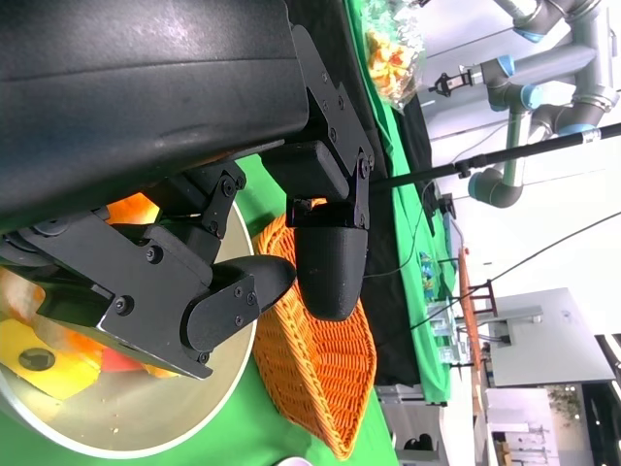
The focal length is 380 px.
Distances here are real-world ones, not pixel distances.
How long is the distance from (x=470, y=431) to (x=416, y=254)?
1.019 meters

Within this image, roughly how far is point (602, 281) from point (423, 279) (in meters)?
1.384

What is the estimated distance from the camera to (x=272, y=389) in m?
0.449

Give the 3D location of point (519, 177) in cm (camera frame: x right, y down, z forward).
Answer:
(71.3, -20.0, 133.4)

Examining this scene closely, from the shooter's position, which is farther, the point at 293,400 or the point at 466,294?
the point at 466,294

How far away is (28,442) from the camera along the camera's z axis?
235 millimetres

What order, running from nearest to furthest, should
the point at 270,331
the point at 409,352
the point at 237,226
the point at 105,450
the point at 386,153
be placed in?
the point at 105,450 < the point at 237,226 < the point at 270,331 < the point at 386,153 < the point at 409,352

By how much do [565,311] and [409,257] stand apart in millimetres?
895

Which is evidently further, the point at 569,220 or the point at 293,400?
the point at 569,220

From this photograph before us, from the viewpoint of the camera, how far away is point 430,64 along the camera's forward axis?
162.7cm

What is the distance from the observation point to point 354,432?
0.466 m

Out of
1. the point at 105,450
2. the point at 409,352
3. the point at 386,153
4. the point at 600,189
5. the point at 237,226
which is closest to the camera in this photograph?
the point at 105,450

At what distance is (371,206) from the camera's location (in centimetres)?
92.6

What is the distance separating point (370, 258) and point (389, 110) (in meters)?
0.382

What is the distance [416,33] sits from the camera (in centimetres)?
83.6

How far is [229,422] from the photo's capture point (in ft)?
1.275

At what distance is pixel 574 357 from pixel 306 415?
1.239 meters

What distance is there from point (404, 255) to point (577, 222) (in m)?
1.308

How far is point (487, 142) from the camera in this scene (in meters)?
1.713

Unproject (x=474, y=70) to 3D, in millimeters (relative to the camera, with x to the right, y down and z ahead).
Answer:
(515, -535, 1234)

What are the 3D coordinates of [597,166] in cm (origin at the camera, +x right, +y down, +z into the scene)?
(124.2, -29.9, 166.7)

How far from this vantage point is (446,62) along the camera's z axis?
160.9cm

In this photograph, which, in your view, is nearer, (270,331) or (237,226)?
(237,226)
